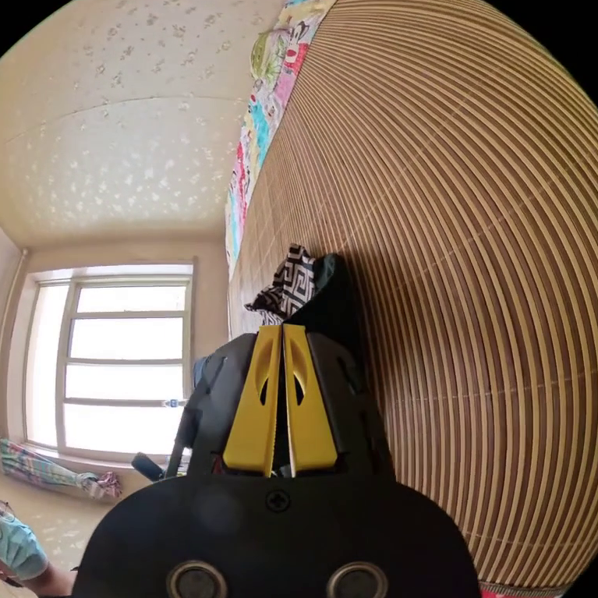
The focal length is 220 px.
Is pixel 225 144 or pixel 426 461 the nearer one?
pixel 426 461

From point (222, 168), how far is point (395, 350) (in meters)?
1.820

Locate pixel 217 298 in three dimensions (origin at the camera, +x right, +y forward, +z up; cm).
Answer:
(-78.6, 202.4, 2.3)

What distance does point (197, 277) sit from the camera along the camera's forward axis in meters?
2.048

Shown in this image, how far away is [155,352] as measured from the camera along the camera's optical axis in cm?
179.9

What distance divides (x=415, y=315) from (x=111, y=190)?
2198 mm

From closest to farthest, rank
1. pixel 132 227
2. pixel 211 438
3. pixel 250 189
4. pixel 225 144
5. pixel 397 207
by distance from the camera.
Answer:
1. pixel 211 438
2. pixel 397 207
3. pixel 250 189
4. pixel 225 144
5. pixel 132 227

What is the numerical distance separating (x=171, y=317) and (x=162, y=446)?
129.4cm

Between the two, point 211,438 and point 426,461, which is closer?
point 211,438

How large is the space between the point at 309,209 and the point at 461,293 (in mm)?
321

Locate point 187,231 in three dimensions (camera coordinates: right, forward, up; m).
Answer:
(-1.150, 2.074, 0.750)

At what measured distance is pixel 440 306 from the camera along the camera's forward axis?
162mm

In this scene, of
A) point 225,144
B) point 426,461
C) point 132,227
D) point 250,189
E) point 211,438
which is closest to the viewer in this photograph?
point 211,438

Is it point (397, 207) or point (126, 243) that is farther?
point (126, 243)

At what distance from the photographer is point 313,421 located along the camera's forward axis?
0.066m

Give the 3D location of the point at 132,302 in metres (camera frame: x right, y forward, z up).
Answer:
(-1.776, 1.912, 0.020)

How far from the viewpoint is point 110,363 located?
5.135 feet

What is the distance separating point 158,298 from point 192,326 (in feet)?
2.045

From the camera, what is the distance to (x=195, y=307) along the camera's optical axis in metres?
1.930

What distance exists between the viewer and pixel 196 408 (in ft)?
0.212

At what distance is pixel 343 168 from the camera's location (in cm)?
29.2

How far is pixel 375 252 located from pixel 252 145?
3.509ft

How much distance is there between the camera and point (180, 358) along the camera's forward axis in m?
1.857
